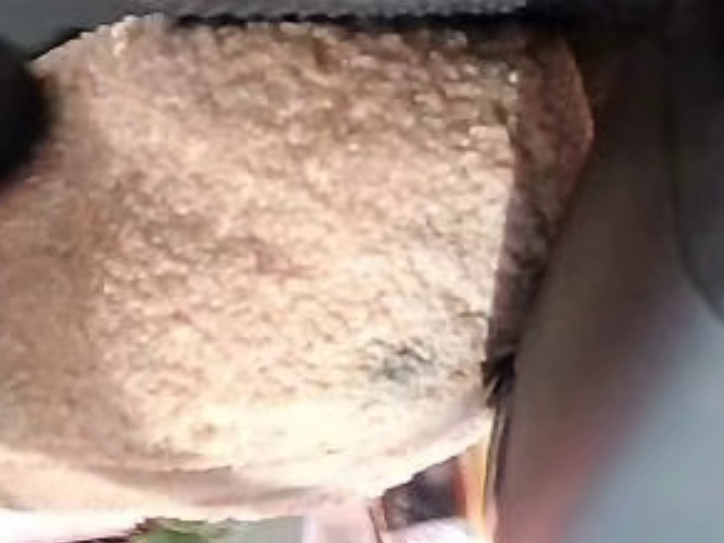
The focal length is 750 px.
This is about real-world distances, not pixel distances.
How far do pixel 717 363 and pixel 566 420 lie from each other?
2.1cm

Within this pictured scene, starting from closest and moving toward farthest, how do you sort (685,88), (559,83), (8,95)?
(685,88) < (559,83) < (8,95)

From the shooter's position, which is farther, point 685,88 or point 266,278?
point 266,278

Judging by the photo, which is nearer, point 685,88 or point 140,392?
point 685,88

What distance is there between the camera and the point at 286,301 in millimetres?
88

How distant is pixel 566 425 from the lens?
7.7 centimetres

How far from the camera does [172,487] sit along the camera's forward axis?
101mm

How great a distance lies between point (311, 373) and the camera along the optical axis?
89 mm

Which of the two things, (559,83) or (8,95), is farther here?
(8,95)

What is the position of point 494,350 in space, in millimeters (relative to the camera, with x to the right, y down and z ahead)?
(16, 9, 87)

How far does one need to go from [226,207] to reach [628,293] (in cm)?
4.7

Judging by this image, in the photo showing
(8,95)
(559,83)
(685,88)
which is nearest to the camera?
(685,88)

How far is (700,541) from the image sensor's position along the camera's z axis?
7.6cm

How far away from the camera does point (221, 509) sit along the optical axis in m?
0.103

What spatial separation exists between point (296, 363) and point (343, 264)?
13 millimetres

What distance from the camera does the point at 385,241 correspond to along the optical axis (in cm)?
8.4

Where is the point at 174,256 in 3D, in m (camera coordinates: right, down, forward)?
(-0.022, -0.002, 0.094)

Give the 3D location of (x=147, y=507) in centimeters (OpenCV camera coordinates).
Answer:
(-2.8, 3.2, 10.7)

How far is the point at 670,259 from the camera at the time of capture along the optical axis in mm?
59

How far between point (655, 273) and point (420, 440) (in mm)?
41

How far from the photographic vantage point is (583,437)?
0.075m

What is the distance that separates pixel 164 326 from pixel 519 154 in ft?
0.157
